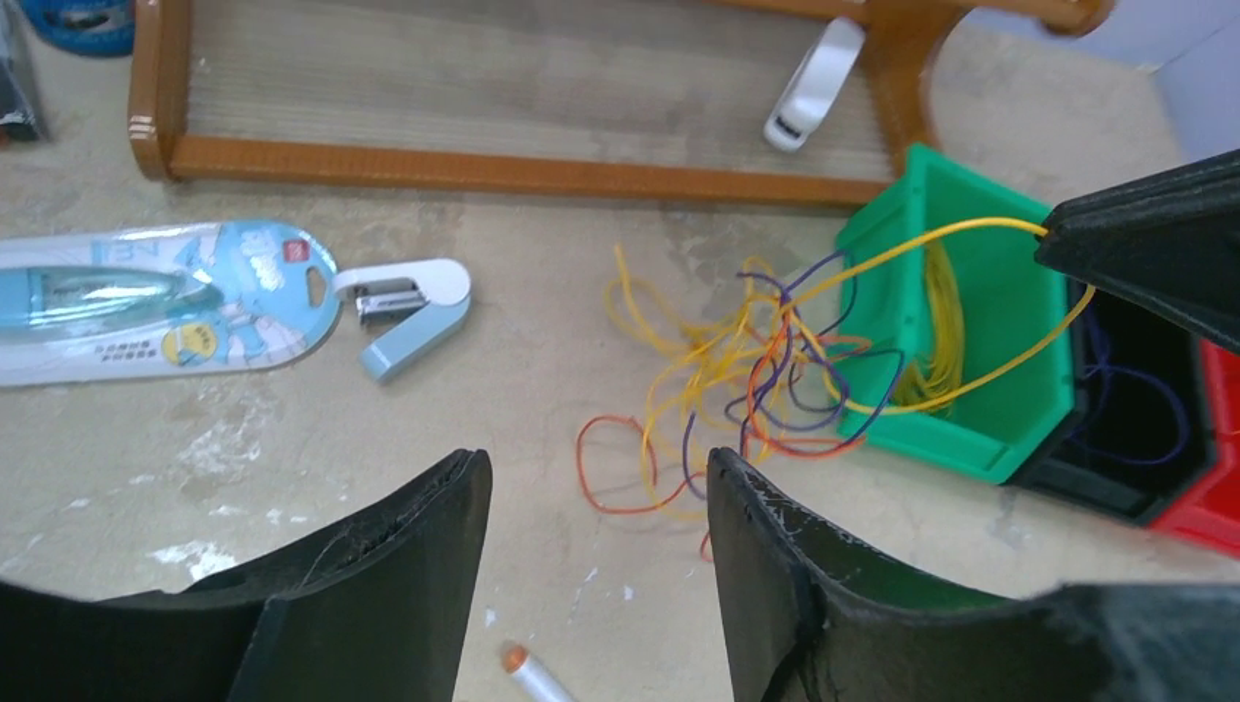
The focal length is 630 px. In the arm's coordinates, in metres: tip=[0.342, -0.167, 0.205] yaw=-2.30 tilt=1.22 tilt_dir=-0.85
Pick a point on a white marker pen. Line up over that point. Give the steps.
White marker pen: at (531, 673)
Where the gripper would land: (493, 537)
Error right in the picture ≈ 0.022 m
Error up in the picture ≈ -0.062 m
Picture right, in the arm's axes = (cos(yaw), sin(yaw)) = (cos(-2.30), sin(-2.30)) = (-0.666, -0.746)
Picture up, in the arm's axes = (-sin(yaw), cos(yaw)) = (0.746, -0.666)
Move = error right · picture right + error up · picture up = 0.022 · (-0.666, -0.746) + (-0.062) · (0.746, -0.666) = (-0.061, 0.025) m
New position = tip + move = (0.342, -0.167) + (-0.061, 0.025) = (0.281, -0.142) m
Length of the move = √((-0.061)² + 0.025²) = 0.066 m
Lined up to begin with (within 0.02 m)? 0.066 ≥ 0.02, so no
